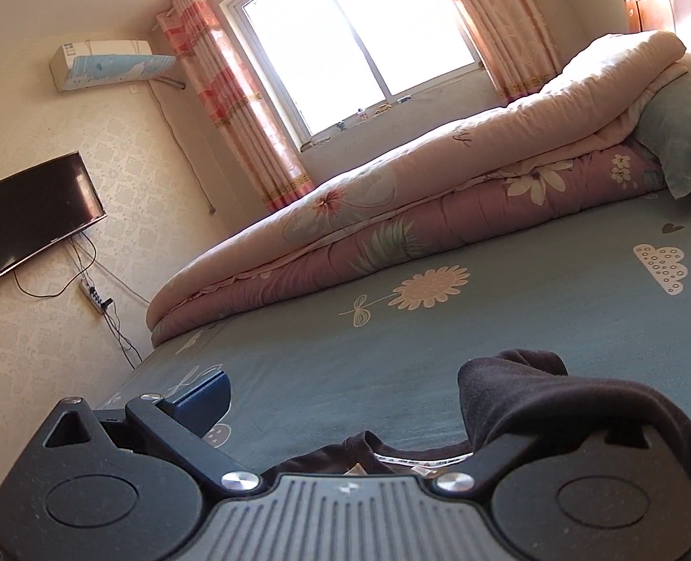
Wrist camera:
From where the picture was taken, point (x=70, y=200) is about 1.5 m away.
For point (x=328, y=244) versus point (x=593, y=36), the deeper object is point (x=593, y=36).
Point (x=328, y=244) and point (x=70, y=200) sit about 1.5 m from each other.
